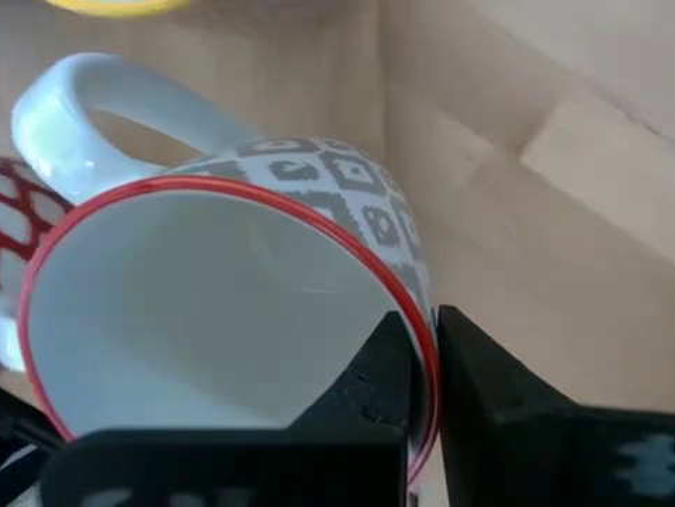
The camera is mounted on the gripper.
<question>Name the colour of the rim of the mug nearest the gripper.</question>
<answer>Red</answer>
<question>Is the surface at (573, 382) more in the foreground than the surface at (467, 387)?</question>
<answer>No</answer>
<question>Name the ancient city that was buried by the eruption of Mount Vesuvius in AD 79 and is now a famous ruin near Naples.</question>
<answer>The city was Pompeii.</answer>
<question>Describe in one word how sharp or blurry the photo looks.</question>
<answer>Blurry</answer>
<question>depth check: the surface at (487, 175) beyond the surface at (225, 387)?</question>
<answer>Yes</answer>
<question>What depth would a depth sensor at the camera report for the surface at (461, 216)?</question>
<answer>Around 246 mm</answer>
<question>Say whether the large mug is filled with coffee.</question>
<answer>No, it's empty.</answer>
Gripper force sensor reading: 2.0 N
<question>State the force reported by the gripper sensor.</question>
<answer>2.0 N</answer>
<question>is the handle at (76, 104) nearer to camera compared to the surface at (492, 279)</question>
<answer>Yes</answer>
